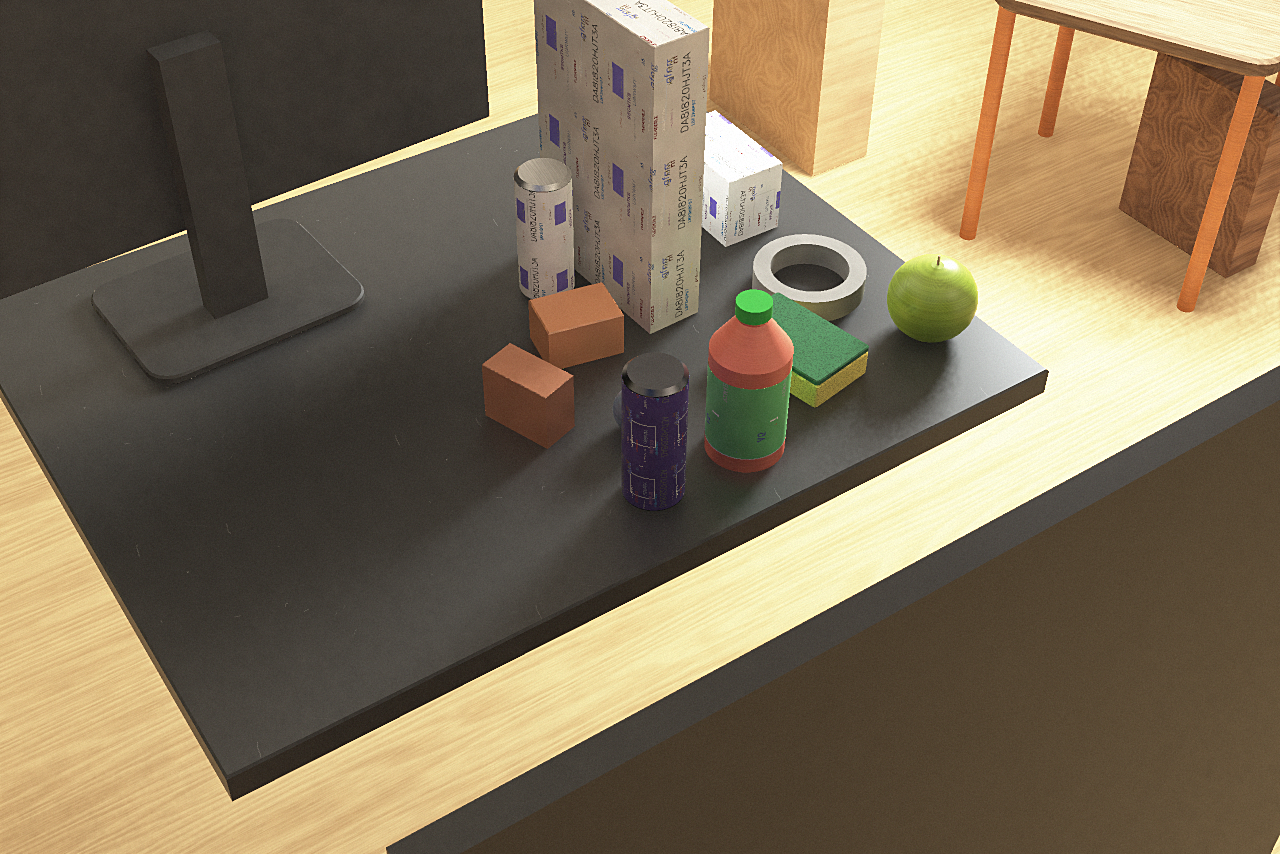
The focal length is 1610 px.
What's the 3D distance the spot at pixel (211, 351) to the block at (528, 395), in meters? 0.32
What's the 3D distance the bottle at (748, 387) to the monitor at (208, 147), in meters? 0.51
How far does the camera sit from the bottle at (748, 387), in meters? 1.30
